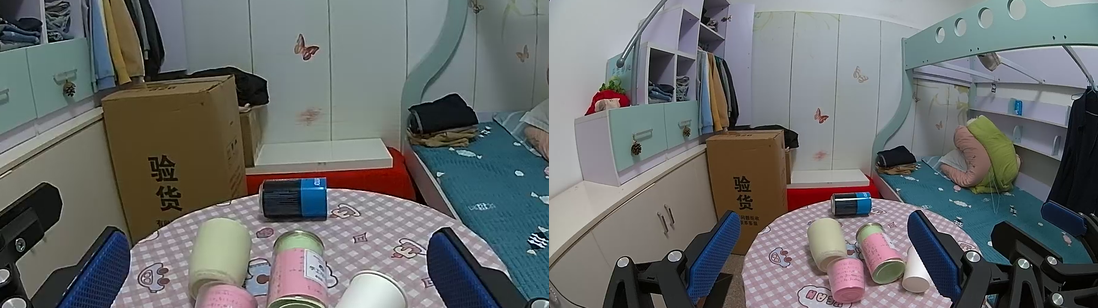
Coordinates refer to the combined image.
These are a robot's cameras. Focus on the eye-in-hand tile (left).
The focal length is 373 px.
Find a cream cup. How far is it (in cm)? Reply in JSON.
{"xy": [219, 257], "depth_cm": 42.1}
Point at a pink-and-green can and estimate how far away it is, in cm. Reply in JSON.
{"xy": [298, 292], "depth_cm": 35.1}
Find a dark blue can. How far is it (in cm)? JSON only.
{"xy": [294, 199], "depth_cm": 59.8}
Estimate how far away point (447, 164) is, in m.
1.42
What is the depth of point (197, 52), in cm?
188.9
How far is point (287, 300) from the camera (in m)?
0.35
